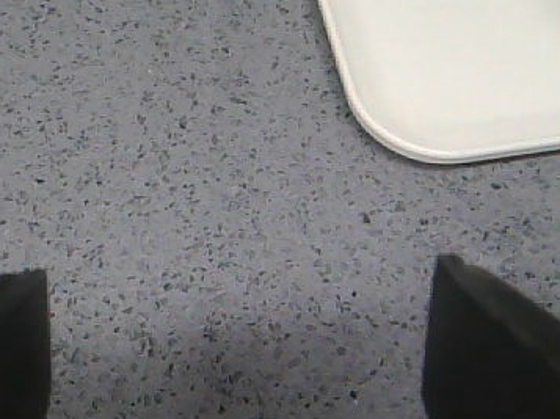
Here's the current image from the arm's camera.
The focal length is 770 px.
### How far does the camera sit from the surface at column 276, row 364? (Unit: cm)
24.9 cm

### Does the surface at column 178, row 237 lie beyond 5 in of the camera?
Yes

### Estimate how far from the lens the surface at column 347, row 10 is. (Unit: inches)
12.3 in

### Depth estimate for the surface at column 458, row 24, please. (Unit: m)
0.314 m

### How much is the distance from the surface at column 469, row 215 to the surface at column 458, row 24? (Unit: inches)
3.4 in

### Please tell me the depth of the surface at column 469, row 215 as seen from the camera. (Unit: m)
0.278 m

